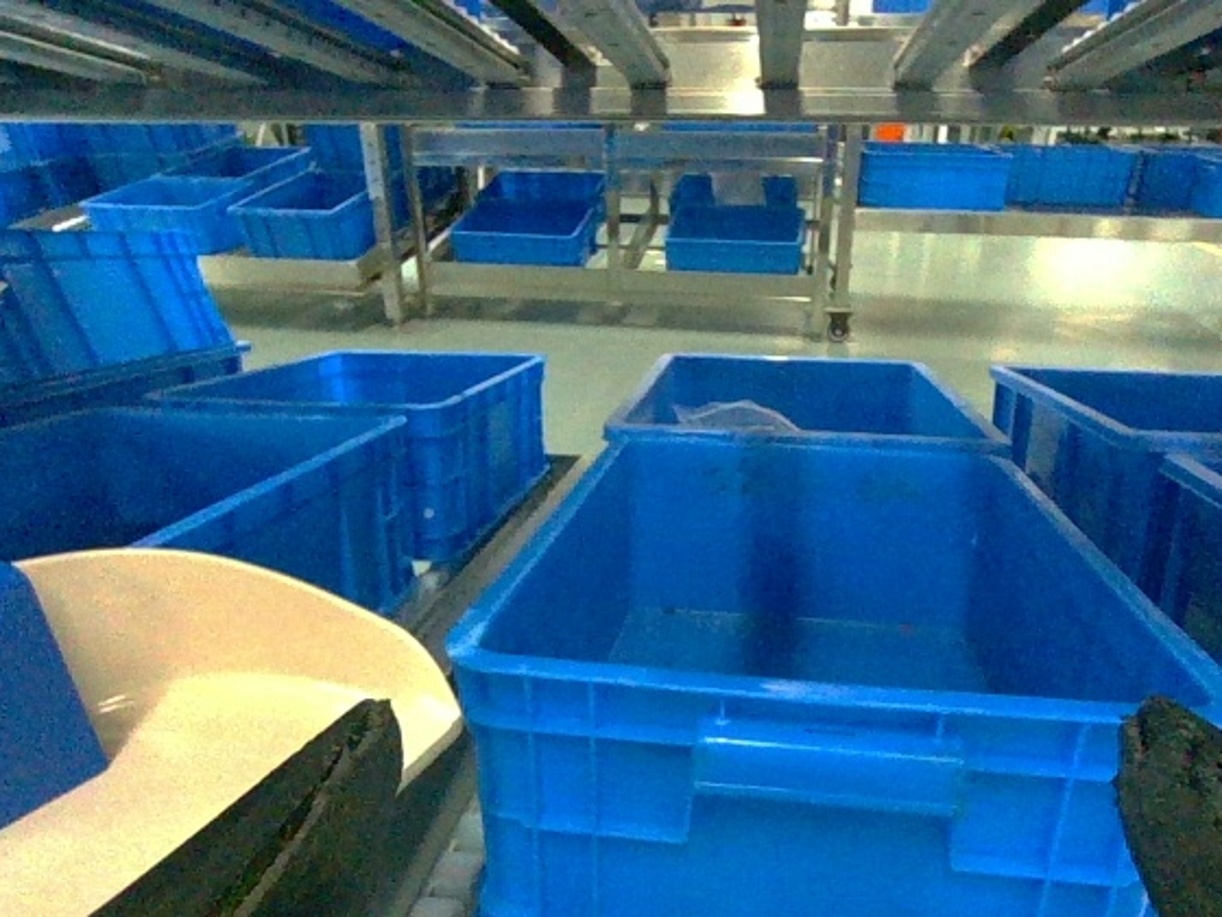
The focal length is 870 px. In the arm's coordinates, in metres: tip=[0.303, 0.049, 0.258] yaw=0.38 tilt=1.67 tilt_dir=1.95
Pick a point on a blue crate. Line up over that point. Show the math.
Blue crate: at (830, 723)
Going straight down, the gripper lands: below the image
Gap right in the image ≈ 0.051 m
Gap up in the image ≈ 0.196 m
Image right, in the arm's axes = (cos(yaw), sin(yaw)) = (cos(0.38), sin(0.38)) = (0.929, 0.371)
Image up, in the arm's axes = (-sin(yaw), cos(yaw)) = (-0.371, 0.929)
Move = gap right × image right + gap up × image up = 0.051 × (0.929, 0.371) + 0.196 × (-0.371, 0.929) = (-0.025, 0.201) m
Target = tip + move = (0.303, 0.049) + (-0.025, 0.201) = (0.278, 0.250) m
Distance to move = √((-0.025)² + 0.201²) = 0.203 m
Lined up to begin with (within 0.02 m)? 0.203 ≥ 0.02, so no
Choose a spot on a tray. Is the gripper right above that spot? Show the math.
Tray: at (243, 680)
Going straight down, the gripper lands: below the image
Gap right in the image ≈ -0.180 m
Gap up in the image ≈ 0.207 m
Image right, in the arm's axes = (cos(yaw), sin(yaw)) = (cos(0.38), sin(0.38)) = (0.929, 0.371)
Image up, in the arm's axes = (-sin(yaw), cos(yaw)) = (-0.371, 0.929)
Move = gap right × image right + gap up × image up = -0.180 × (0.929, 0.371) + 0.207 × (-0.371, 0.929) = (-0.244, 0.126) m
Target = tip + move = (0.303, 0.049) + (-0.244, 0.126) = (0.059, 0.175) m
Distance to move = √((-0.244)² + 0.126²) = 0.275 m
Lined up (within 0.02 m)? 0.275 ≥ 0.02, so no
